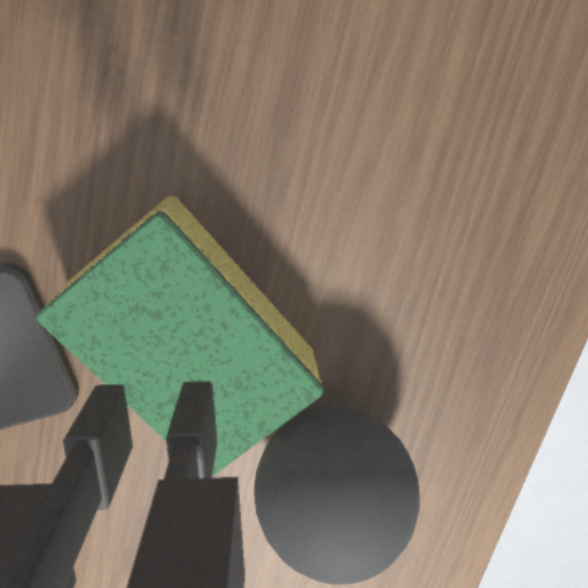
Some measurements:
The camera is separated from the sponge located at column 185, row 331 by 19.8 cm.
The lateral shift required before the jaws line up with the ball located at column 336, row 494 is 5.3 cm right.
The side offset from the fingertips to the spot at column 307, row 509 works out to 4.3 cm right.
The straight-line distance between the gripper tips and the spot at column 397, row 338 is 12.6 cm.
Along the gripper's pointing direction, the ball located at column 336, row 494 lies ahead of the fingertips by 2.8 cm.
